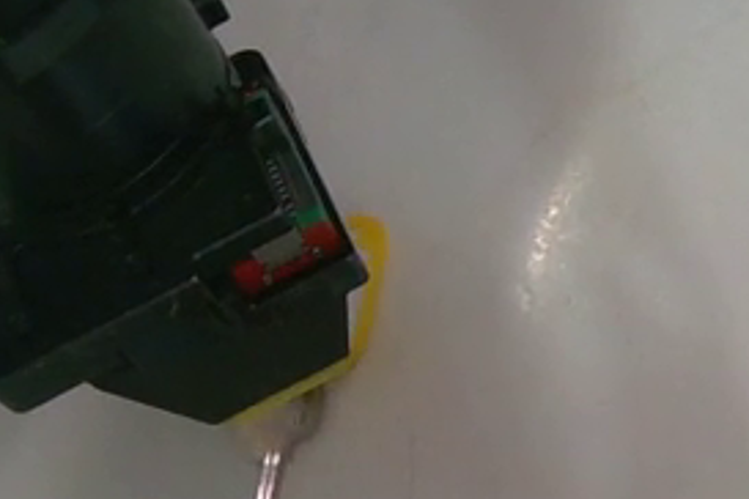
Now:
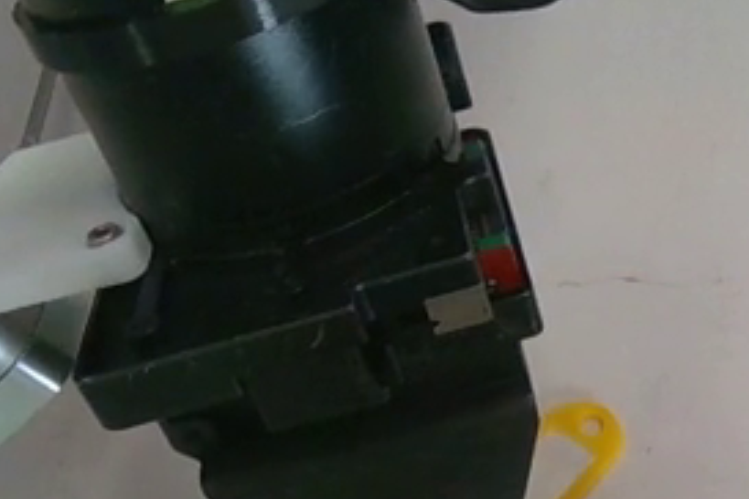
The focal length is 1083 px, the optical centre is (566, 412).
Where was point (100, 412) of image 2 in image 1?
moved
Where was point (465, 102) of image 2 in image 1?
moved
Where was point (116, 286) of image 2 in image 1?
moved
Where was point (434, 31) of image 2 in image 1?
moved
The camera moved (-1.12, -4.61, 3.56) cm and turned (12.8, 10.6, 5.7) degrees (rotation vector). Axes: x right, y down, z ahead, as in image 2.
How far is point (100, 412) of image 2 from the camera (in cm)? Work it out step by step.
Same point in image 1: it moved, so can't triangulate
Estimated depth ≈ 15.2 cm
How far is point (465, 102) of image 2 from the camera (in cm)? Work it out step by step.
Same point in image 1: it moved, so can't triangulate
Estimated depth ≈ 18.1 cm
